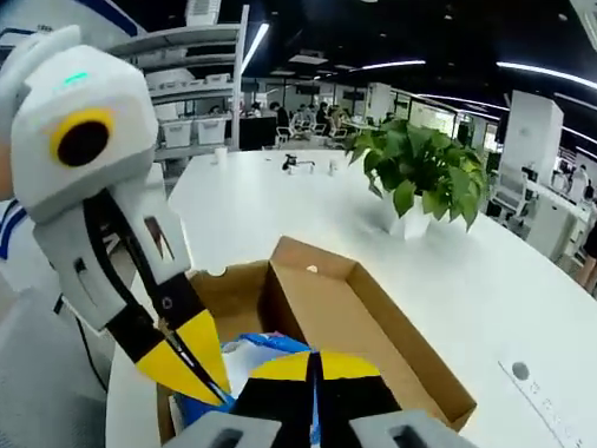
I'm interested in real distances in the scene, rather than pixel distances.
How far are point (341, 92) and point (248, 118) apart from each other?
4344 mm

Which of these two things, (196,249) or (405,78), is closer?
(196,249)

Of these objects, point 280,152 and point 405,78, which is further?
point 405,78

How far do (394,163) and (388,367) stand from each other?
417mm

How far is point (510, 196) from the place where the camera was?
7.203ft

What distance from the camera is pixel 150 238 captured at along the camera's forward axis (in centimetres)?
10.8

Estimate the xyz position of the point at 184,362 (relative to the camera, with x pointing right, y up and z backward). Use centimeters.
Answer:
(-5.5, -6.4, -9.6)

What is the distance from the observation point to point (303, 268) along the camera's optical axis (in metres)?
0.373

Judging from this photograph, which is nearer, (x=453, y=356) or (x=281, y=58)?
(x=453, y=356)

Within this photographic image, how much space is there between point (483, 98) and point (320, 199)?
592.9cm

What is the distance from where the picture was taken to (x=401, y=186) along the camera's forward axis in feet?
1.514

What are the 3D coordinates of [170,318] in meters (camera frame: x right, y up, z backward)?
(-0.063, -0.044, -0.102)

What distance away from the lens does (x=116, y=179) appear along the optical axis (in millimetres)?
97

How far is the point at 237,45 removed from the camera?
170.0cm

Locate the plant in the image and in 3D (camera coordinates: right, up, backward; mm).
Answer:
[420,177], at (261, 105, -486)

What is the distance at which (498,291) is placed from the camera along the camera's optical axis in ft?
1.331

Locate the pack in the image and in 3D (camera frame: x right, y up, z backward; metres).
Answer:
(261, 348), at (-0.025, -0.081, -0.147)

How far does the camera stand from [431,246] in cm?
57.3

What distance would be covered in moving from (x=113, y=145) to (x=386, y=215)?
0.631 m
